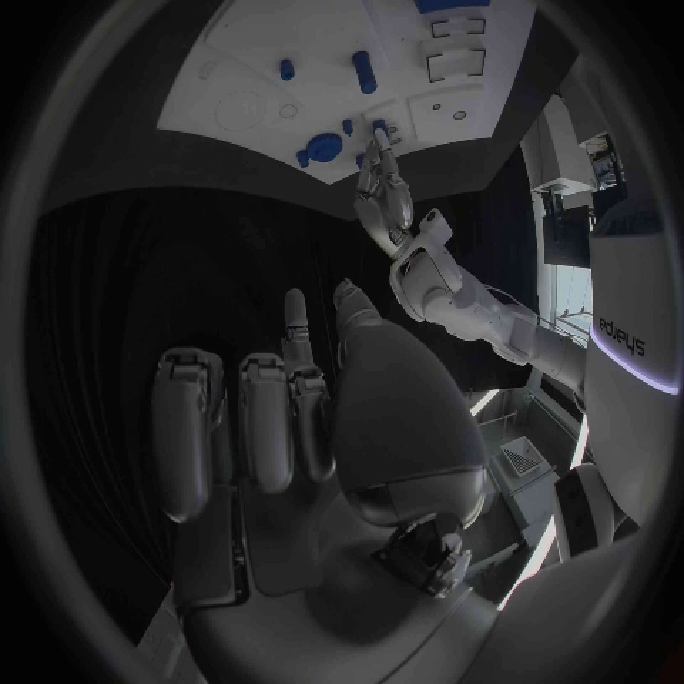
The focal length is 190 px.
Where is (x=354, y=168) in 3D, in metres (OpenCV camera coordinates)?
(0.037, -0.309, 0.363)

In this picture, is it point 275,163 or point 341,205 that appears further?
point 341,205

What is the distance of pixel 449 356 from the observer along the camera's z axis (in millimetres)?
1203

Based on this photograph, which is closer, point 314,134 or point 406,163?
point 314,134

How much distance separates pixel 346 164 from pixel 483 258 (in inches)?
46.08

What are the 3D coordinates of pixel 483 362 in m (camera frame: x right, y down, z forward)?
(1.116, 0.133, 1.210)

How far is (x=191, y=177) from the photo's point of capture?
21.9 cm

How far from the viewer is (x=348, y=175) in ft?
1.30

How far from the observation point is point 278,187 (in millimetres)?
372

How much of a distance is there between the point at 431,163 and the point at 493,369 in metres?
1.43

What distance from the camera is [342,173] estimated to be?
374 millimetres

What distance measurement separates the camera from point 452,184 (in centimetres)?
49.2

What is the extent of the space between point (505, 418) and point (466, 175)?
349.0cm

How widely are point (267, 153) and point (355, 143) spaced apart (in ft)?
0.51

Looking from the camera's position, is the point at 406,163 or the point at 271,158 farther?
the point at 406,163

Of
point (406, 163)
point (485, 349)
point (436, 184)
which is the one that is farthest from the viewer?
point (485, 349)

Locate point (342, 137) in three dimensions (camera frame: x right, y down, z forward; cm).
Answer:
(0.9, -27.4, 25.3)

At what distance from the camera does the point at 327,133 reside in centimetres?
23.6

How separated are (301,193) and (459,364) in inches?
52.12

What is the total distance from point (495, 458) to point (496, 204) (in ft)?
9.18

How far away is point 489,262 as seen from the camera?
1006mm

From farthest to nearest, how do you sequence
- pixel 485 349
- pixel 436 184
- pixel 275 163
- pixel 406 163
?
pixel 485 349
pixel 436 184
pixel 406 163
pixel 275 163

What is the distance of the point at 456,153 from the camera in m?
0.31
